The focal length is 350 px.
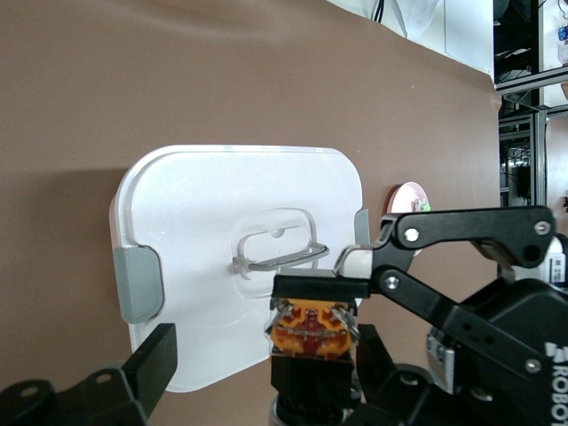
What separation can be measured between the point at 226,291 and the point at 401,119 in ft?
2.185

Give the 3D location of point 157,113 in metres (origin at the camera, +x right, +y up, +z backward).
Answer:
(-0.171, 0.137, -0.452)

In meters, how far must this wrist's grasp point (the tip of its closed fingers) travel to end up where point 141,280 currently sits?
0.169

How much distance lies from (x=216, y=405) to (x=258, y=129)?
433 mm

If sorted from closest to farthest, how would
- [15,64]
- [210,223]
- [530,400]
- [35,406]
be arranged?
1. [35,406]
2. [530,400]
3. [210,223]
4. [15,64]

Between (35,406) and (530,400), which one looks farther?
(530,400)

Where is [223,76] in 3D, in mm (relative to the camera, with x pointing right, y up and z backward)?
(-95, 210, -514)

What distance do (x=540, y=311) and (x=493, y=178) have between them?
1.255 m

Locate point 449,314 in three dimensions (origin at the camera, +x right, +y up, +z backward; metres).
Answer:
(0.075, -0.045, -0.157)

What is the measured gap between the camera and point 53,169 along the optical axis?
14.92 inches

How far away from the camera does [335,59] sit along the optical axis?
674mm

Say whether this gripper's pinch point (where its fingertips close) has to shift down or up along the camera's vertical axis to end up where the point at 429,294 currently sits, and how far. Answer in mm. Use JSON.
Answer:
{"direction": "up", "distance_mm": 26}

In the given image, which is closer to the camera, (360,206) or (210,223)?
(210,223)

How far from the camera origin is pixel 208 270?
0.333 metres

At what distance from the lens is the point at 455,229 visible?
0.167 m

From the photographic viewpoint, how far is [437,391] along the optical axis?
0.108m

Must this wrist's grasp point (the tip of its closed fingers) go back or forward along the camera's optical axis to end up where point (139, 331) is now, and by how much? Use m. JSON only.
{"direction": "forward", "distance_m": 0.130}

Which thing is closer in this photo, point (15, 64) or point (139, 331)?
point (139, 331)

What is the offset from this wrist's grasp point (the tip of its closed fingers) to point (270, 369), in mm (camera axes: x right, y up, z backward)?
(-18, -196, -415)

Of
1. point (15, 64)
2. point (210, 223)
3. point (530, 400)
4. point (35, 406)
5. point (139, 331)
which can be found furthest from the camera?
point (15, 64)

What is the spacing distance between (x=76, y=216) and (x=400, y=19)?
0.798 metres

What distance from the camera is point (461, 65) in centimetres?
103.9

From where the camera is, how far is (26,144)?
36.3 cm

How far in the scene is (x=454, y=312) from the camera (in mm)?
156

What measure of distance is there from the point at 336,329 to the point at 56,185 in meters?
0.366

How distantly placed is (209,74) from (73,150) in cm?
21.7

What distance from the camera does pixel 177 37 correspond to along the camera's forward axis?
46.6 cm
